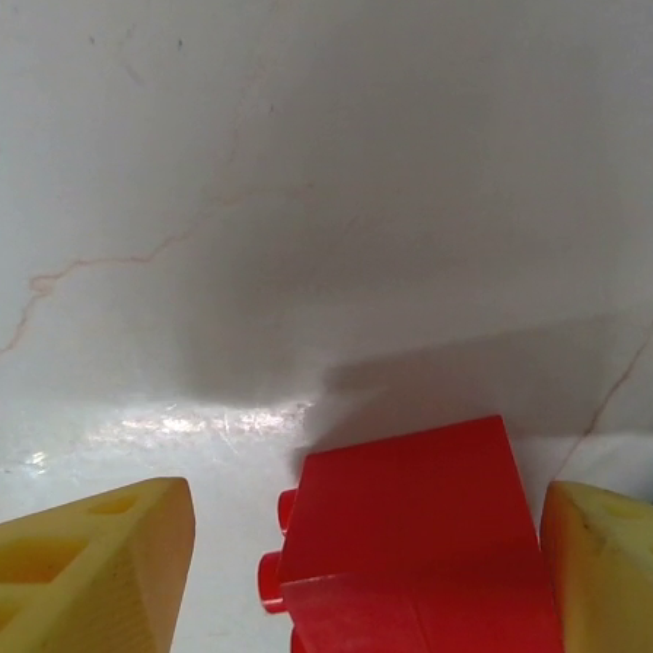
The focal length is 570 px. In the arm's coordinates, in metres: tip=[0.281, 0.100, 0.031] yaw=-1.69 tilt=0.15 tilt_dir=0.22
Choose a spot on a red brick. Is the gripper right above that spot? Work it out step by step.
Red brick: at (414, 537)
Where the gripper would land: (368, 507)
Offset right in the image ≈ 0.008 m
Offset up in the image ≈ 0.000 m
Image right, in the arm's axes = (cos(yaw), sin(yaw)) = (cos(-1.69), sin(-1.69)) = (-0.119, -0.993)
Image up, in the arm's axes = (-sin(yaw), cos(yaw)) = (0.993, -0.119)
Move = offset right * image right + offset up * image up = 0.008 * (-0.119, -0.993) + 0.000 * (0.993, -0.119) = (-0.001, -0.008) m
Goal = tip + move = (0.281, 0.100) + (-0.001, -0.008) = (0.280, 0.092) m
Distance to move = sqrt((-0.001)^2 + (-0.008)^2) = 0.008 m
Lined up (within 0.02 m)? 0.008 < 0.02, so yes
